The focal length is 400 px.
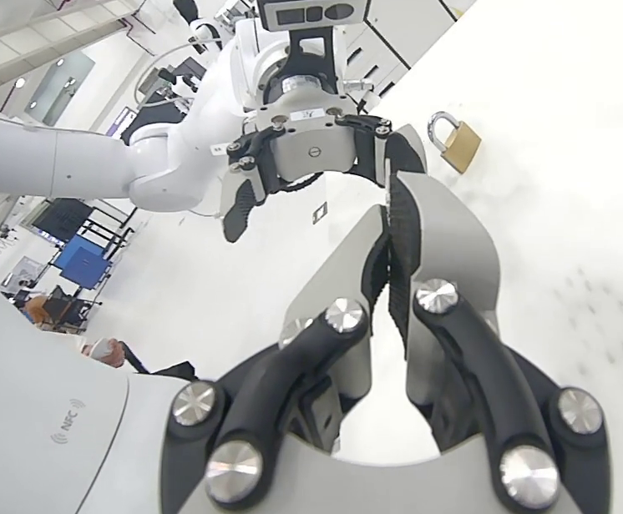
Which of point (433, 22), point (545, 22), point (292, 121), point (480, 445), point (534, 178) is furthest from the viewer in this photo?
point (433, 22)

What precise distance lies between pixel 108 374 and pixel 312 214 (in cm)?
220.2

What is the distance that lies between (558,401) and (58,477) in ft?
1.341

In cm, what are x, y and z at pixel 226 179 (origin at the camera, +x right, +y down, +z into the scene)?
(-5.1, -4.8, 25.1)

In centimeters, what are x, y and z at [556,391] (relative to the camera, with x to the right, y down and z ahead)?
(4.6, 2.6, 7.2)

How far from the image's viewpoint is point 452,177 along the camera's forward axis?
1.305 feet

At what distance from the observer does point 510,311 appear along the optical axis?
0.266 meters

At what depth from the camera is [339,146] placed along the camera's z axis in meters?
0.268

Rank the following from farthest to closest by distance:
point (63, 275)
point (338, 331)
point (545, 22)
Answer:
point (63, 275) > point (545, 22) > point (338, 331)

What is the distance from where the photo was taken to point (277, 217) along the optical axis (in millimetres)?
3037

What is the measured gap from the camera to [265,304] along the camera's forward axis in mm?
2433

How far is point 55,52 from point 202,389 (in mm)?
6381

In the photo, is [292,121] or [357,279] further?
[292,121]

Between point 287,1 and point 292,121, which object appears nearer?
point 287,1

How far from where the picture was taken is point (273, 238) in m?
2.870

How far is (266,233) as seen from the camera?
3023mm

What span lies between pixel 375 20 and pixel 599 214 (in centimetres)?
202.6

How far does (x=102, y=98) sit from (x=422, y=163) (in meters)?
6.248

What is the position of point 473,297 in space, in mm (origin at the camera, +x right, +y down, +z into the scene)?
(40, 10, 97)

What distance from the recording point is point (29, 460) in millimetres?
350

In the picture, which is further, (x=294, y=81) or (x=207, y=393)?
(x=294, y=81)

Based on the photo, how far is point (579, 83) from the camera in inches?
12.23

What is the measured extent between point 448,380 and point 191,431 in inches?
1.92
